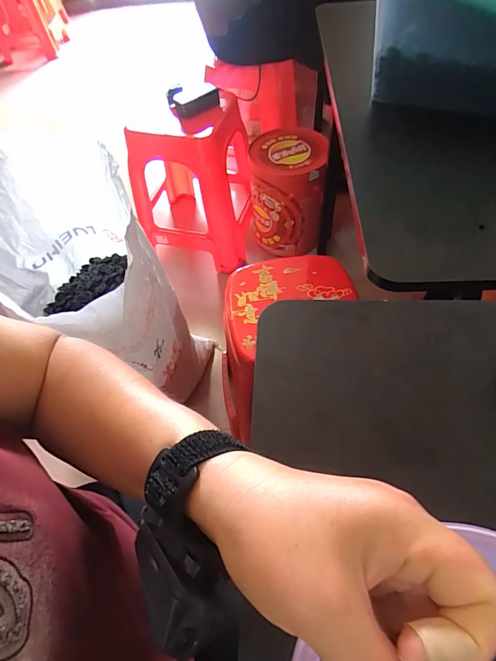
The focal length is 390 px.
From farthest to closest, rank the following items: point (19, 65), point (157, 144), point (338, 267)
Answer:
point (19, 65), point (157, 144), point (338, 267)

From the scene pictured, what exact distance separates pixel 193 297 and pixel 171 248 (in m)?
0.186

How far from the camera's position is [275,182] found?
44.76 inches

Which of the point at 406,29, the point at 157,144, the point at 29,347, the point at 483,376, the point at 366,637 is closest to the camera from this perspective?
the point at 366,637

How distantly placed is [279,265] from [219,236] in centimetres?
54.8

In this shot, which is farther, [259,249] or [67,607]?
[259,249]

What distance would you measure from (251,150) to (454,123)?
2.315 ft

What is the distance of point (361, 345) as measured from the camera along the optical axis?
1.137ft

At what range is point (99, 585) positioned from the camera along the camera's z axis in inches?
9.11

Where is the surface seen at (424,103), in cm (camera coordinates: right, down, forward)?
(25.4, -32.6, 56.1)

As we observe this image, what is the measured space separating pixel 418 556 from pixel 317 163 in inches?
44.07

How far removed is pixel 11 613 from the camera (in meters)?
0.176

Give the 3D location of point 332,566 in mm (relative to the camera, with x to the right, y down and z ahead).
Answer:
(32, 89, 148)

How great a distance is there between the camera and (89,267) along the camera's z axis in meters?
0.857

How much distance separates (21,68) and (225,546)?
2.623 meters

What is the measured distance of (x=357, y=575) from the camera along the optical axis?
150 mm

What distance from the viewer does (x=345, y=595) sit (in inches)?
5.64

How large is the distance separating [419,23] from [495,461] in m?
0.553

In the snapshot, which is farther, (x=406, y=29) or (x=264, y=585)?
(x=406, y=29)

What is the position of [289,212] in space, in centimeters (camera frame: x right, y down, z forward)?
(12.7, -36.3, 119.7)

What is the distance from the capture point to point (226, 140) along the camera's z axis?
1.153m

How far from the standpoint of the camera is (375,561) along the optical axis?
153mm

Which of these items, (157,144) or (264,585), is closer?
(264,585)
